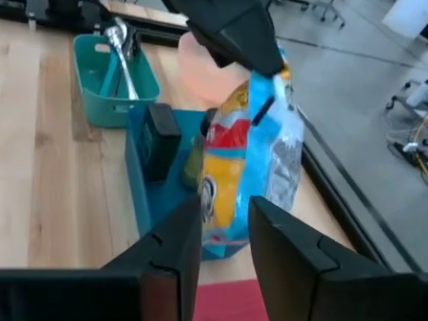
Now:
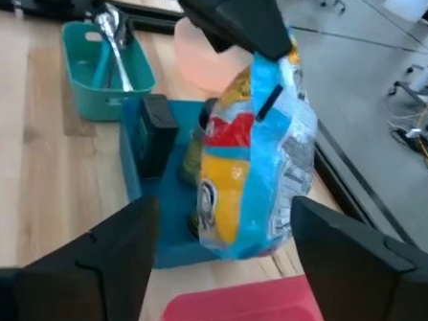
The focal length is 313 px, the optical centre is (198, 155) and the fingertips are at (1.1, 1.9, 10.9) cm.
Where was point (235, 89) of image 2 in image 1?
[234, 99]
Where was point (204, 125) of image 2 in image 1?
[205, 132]
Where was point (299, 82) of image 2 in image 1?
[289, 96]
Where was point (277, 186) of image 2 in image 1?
[268, 181]
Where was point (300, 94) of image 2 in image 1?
[290, 106]
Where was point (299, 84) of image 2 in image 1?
[289, 98]
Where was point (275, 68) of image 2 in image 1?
[269, 83]
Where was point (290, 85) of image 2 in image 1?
[282, 98]
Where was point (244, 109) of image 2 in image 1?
[242, 116]
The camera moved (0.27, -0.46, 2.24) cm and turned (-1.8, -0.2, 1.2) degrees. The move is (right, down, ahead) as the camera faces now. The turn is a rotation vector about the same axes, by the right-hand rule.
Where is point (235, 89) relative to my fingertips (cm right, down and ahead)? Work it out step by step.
Match in image 1: (234, 99)
Lens distortion: small
With the camera's turn undone = (234, 99) rotated by (1.8, 0.2, -1.2) degrees = (234, 88)
Disparity in x = 234 - 235 = -1 px, too small to triangulate
Depth by eye ≈ 13.8 cm
Right of the camera = (x - centre x) · depth / focal length = (235 - 198) · 13.8 / 313 = 1.6 cm
Down from the camera = (y - centre y) · depth / focal length = (89 - 155) · 13.8 / 313 = -2.9 cm
From the fingertips = (right, down, depth) - fingertips = (1.6, -2.9, 13.8) - (1.1, 1.9, 10.9) = (0.5, -4.8, 2.9) cm
Between the fingers? no
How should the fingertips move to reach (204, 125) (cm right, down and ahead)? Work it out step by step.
Match in image 1: (205, 132)
Lens distortion: small
With the camera's turn undone = (205, 132) rotated by (1.8, 0.2, -1.2) degrees = (206, 122)
Disparity in y = 122 - 125 = -3 px, too small to triangulate
Depth by eye ≈ 32.6 cm
Right of the camera = (x - centre x) · depth / focal length = (204 - 198) · 32.6 / 313 = 0.6 cm
Down from the camera = (y - centre y) · depth / focal length = (125 - 155) · 32.6 / 313 = -3.1 cm
From the fingertips = (right, down, depth) - fingertips = (0.6, -3.1, 32.6) - (1.1, 1.9, 10.9) = (-0.5, -5.0, 21.7) cm
Between the fingers? no
